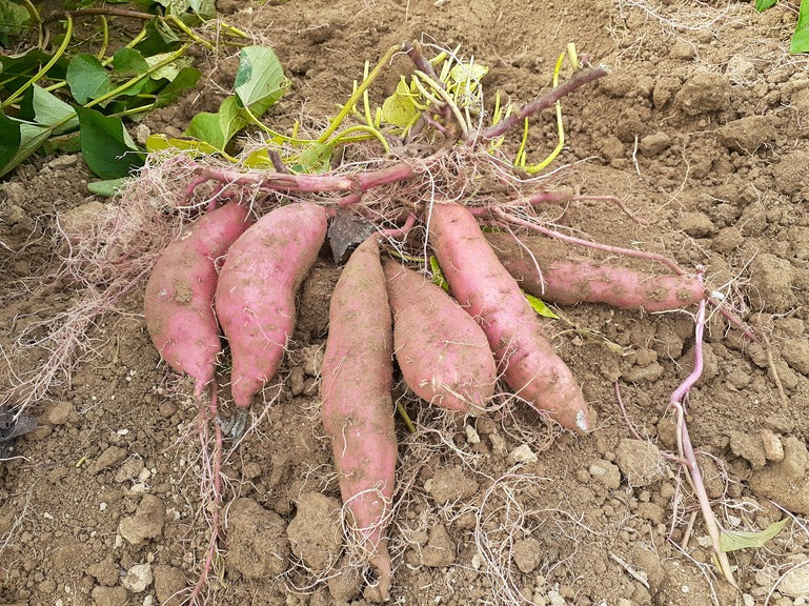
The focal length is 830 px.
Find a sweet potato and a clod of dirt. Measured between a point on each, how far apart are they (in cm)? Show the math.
Sweet potato: pixel (362, 400), depth ≈ 56.0 cm
Clod of dirt: pixel (316, 530), depth ≈ 54.5 cm
Difference in the image plane ≈ 8.9 cm
Depth difference = 56.0 - 54.5 = 1.5 cm
Straight-line distance = sqrt(difference in the image plane^2 + depth difference^2) = sqrt(8.9^2 + 1.5^2) = 9.0 cm
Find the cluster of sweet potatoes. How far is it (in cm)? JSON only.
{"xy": [381, 331], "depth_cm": 58.9}
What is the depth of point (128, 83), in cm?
80.1
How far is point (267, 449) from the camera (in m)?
0.593
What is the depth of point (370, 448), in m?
0.553
